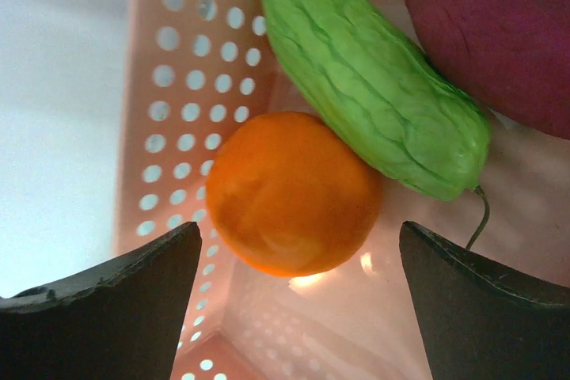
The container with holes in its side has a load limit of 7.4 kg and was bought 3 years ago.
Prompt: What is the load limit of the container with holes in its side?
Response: 7.4 kg

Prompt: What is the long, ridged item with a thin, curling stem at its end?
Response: It looks like a green gourd or cucumber-like vegetable, possibly a toy one.

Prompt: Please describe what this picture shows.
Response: A gripper's two dark fingers reach into a pale pinkish container with perforated sides, which holds a round orange item, a ridged green one and part of a dark reddish-purple one.

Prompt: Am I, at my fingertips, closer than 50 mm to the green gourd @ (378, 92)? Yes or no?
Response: No

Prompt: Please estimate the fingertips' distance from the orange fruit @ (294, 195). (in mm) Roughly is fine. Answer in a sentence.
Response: The gap from the gripper tips to the orange fruit @ (294, 195) is around 25 mm.

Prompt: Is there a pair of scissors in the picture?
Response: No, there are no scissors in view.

